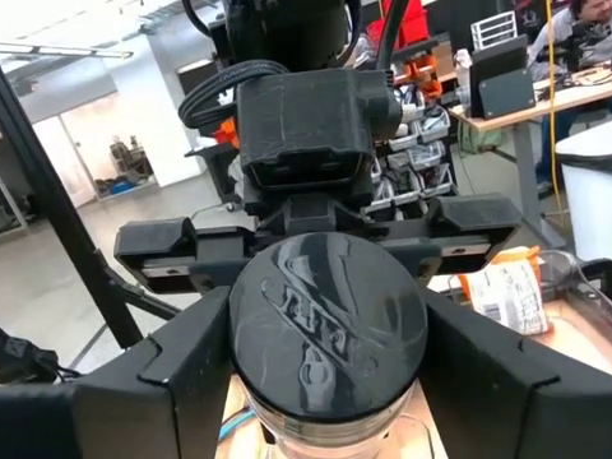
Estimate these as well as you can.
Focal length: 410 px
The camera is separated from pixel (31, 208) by five hundred three centimetres.
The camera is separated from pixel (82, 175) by five hundred two centimetres.
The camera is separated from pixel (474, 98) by two hundred eleven centimetres.
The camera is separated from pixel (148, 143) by five hundred sixteen centimetres.
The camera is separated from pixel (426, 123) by two hundred twelve centimetres.
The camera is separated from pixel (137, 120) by five hundred five centimetres.
